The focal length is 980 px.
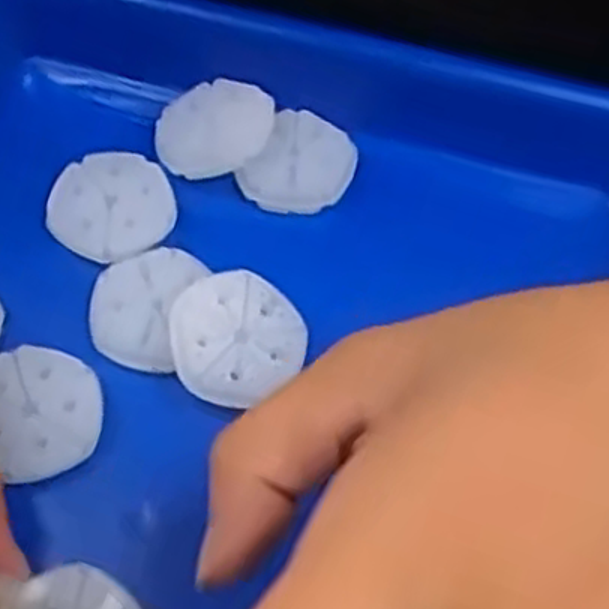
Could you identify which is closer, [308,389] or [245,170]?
[308,389]

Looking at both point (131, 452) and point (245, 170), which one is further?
point (245, 170)

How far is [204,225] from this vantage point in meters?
0.308

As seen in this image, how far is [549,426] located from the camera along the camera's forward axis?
0.582ft

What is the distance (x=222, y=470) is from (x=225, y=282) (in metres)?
0.077

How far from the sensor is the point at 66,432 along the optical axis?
259 millimetres

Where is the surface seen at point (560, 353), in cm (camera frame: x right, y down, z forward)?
(4.9, 1.0, 19.5)

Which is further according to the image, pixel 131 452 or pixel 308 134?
pixel 308 134

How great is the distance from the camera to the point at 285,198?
30.7 centimetres

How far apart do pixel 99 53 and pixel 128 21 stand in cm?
1.4

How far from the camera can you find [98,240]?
29.1 cm

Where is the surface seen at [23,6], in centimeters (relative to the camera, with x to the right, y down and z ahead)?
(-9.4, -9.8, 32.8)

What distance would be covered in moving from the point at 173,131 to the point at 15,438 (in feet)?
0.375

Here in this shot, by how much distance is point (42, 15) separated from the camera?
331 mm

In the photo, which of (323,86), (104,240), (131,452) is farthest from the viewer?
(323,86)

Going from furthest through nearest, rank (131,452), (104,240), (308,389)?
1. (104,240)
2. (131,452)
3. (308,389)

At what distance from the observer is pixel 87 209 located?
0.296 metres

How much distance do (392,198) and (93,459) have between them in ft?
0.428

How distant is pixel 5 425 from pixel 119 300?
0.049m

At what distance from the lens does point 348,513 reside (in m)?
0.168

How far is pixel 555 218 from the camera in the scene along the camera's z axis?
313 mm

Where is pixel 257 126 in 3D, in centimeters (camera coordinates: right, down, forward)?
(-1.5, -5.5, 31.1)
